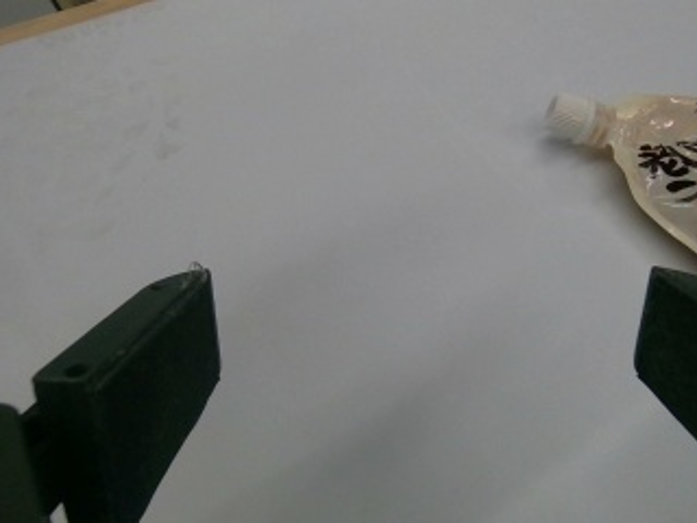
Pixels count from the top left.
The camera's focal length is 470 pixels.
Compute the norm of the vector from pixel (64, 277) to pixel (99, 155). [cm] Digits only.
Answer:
7.9
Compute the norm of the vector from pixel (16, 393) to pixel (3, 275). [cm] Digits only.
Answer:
6.1
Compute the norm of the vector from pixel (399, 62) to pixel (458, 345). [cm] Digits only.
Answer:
18.3
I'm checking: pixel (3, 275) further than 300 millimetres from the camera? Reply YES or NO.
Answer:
NO.
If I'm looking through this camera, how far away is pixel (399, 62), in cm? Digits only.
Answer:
27.3
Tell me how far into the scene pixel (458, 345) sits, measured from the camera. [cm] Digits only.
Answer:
16.3
